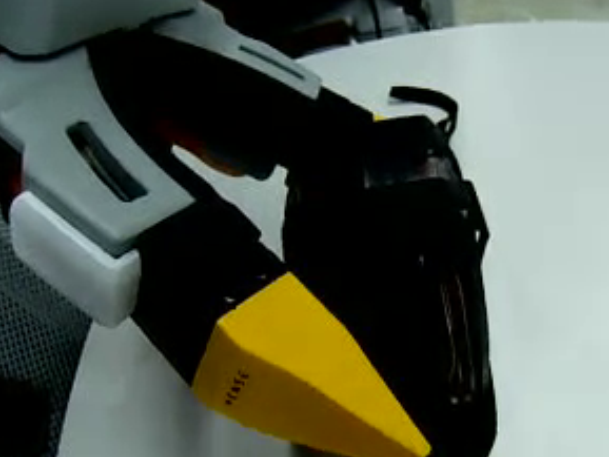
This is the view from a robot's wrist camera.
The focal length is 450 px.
distance from camera to pixel column 262, row 348? I need it in cm. Number only. Answer: 7.8
Pixel column 561, row 371 farther than pixel column 112, row 314 by? I need it in cm. Number only. Answer: 4.7
Camera-to-pixel column 599, row 146 range? I need it in cm. Number only. Answer: 20.6
Say the depth of pixel column 525, row 211. I need it in cm. Number only. Answer: 18.7
please estimate depth for pixel column 601, row 129
I need it in cm. Number only. Answer: 21.7
